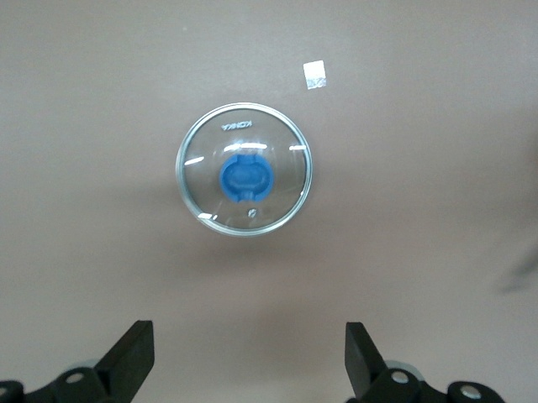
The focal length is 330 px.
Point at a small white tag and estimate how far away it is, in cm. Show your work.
Location: (314, 75)
Edge pixels: (312, 61), (317, 87)
Size in the image = √((317 - 312)² + (87 - 61)²) = 26 px
True size ≈ 3.0 cm
Depth = focal length · true size / size in the image = 330 · 3.0 / 26 = 38.1 cm
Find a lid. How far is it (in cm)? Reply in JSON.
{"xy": [246, 178], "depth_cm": 40.0}
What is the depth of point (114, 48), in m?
0.373
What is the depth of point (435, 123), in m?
0.426
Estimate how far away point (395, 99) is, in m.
0.413
